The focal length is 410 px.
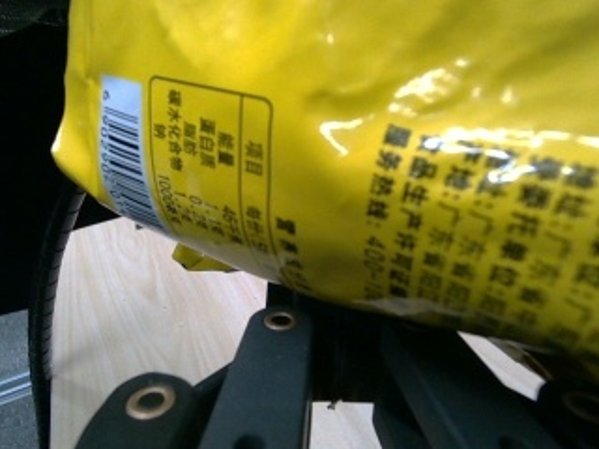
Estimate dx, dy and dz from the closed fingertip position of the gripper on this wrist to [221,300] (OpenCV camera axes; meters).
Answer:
(-0.060, 0.047, 0.175)

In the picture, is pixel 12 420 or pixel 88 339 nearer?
pixel 88 339

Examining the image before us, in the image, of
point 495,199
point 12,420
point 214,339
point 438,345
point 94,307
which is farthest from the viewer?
point 12,420

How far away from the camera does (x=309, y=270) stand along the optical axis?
0.073 meters

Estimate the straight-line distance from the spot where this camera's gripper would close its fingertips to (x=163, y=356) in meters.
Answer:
0.178

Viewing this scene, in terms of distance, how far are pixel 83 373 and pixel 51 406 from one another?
0.077 feet

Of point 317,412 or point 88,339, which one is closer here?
point 317,412

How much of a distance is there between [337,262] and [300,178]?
0.015 meters

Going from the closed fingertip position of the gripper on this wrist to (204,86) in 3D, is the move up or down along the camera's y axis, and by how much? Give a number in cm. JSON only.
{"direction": "up", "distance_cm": 2.9}

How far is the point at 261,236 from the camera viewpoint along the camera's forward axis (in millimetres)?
73

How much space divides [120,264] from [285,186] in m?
0.308

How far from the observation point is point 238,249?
3.08 inches

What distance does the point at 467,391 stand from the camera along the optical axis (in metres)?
0.057

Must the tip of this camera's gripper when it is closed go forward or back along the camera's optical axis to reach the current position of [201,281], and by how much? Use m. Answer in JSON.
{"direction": "forward", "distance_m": 0.195}

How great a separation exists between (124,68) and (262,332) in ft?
0.177

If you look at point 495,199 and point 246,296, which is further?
point 246,296

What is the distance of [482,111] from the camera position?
4.5 centimetres

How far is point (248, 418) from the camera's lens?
5.0 cm

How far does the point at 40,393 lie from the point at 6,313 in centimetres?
97.7

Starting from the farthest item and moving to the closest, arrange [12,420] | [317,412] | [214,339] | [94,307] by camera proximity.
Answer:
[12,420] > [94,307] > [214,339] > [317,412]

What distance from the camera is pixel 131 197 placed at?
0.083 metres

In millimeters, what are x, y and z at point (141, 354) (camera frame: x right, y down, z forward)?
(-99, 81, 249)

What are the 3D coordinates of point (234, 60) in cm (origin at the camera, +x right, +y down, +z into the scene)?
(-1.0, -2.6, 6.4)

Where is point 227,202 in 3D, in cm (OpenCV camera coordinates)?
(-1.3, -0.4, 7.2)

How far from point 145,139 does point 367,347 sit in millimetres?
58

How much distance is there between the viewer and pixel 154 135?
2.91 inches

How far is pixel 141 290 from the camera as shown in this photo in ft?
0.994
